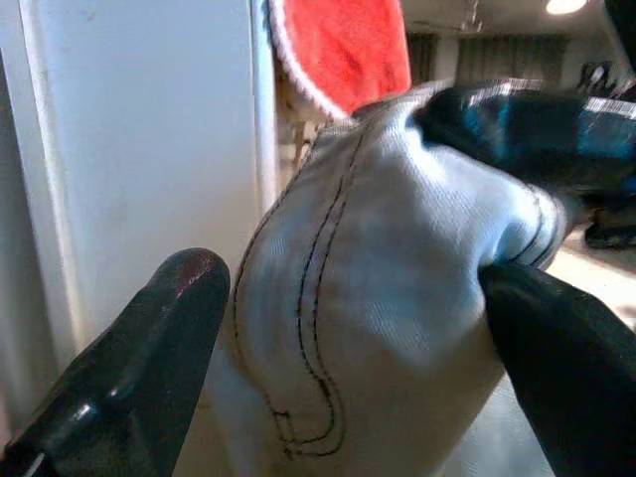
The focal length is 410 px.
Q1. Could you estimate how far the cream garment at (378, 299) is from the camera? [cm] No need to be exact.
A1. About 9 centimeters.

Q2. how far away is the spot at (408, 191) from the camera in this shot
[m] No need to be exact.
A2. I'd estimate 0.09 meters.

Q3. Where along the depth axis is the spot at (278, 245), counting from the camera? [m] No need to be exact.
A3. Looks like 0.11 meters.

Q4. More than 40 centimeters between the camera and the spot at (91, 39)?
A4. no

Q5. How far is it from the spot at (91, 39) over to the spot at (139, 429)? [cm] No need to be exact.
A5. Just about 26 centimeters.

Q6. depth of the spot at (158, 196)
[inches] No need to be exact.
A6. Maybe 11 inches.

